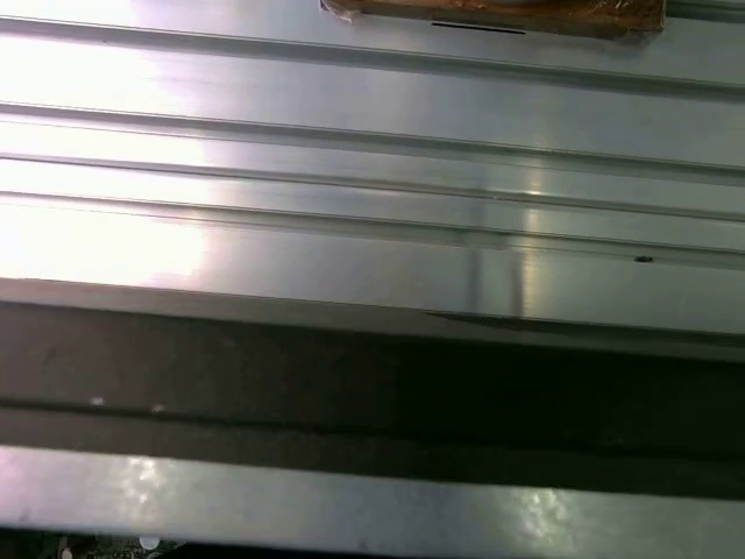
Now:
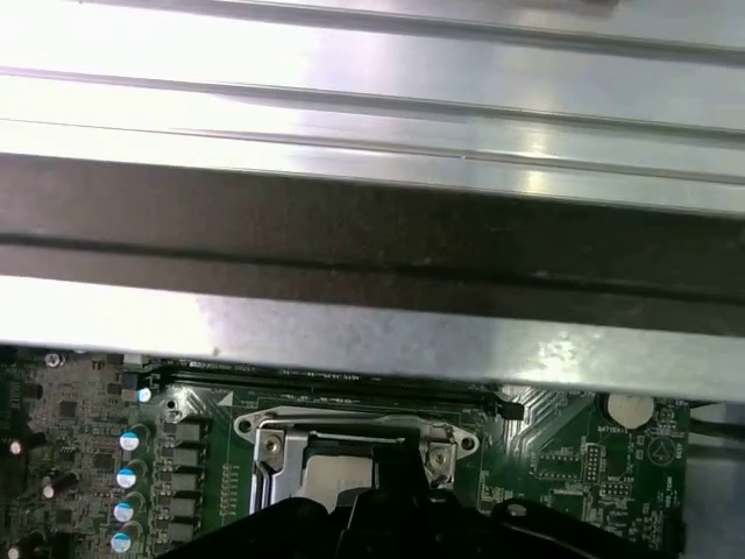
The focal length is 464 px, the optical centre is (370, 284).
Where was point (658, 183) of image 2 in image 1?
[684, 221]
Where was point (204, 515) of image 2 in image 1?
out of view
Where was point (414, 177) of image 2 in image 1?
[437, 216]
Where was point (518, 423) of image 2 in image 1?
hidden
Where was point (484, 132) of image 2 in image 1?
[508, 170]
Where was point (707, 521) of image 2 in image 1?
out of view
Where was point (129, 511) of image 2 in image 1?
out of view
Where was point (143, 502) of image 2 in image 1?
out of view
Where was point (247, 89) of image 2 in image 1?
[266, 127]
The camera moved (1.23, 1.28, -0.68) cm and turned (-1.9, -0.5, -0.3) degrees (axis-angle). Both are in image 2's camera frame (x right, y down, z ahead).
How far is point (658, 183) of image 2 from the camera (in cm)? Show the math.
In image 1: (684, 221)
Lens distortion: small
Without the rotation = (684, 221) rotated by (1.9, 0.5, 0.3) degrees = (692, 207)
Shift in x = 692 − 658 = 34 px
Pixels from centre = 692 − 370 = 322 px
Depth = (focal length × move right − pixels from centre × move ahead) ÷ shift = (464 × 1.23 − 322 × (-0.68)) ÷ 34 = (570.72 − (-218.96)) ÷ 34 = 789.68 ÷ 34 = 23.2 cm
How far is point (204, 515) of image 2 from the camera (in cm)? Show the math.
In image 1: out of view, so can't triangulate
Estimated depth ≈ 19.2 cm
